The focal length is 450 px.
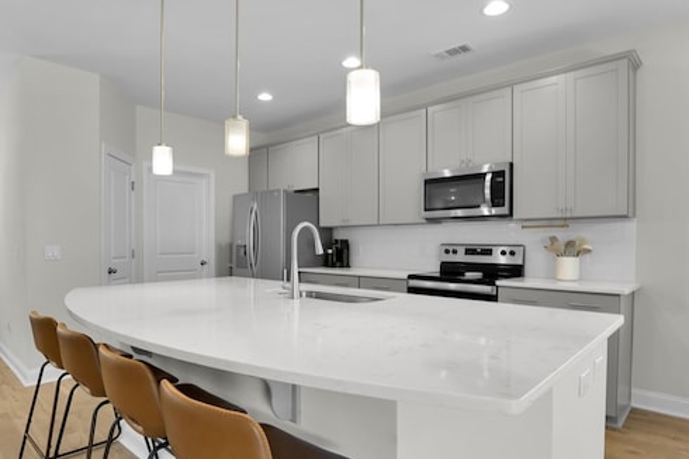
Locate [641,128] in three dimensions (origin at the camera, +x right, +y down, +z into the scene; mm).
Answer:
(2067, -697, 3393)

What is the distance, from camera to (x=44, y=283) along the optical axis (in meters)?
3.55

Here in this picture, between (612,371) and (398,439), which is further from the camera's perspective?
(612,371)

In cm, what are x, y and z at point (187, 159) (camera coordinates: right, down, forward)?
(-189, -83, 527)

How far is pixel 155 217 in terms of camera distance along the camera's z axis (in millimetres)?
5005

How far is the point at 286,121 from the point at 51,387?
3.80m

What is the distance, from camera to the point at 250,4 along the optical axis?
289cm

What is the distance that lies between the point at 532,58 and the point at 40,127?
13.4 ft

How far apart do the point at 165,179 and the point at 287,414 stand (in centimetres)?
433

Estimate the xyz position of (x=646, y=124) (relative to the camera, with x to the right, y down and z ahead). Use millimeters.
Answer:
(2086, -723, 3380)

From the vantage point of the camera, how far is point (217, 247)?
5.58m

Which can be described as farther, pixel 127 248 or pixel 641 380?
pixel 127 248

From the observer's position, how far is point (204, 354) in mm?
1095

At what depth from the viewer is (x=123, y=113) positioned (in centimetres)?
444

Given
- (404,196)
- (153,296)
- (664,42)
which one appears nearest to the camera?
(153,296)

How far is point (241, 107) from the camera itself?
5.00 meters

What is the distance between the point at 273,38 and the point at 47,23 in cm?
157

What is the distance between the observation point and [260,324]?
1490 millimetres

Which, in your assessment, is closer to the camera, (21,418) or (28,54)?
(21,418)

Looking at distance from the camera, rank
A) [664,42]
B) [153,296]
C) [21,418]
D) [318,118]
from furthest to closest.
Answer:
[318,118], [664,42], [21,418], [153,296]

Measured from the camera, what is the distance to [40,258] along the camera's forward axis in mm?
3539

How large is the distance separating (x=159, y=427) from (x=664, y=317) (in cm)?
340

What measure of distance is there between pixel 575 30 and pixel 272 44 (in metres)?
2.18
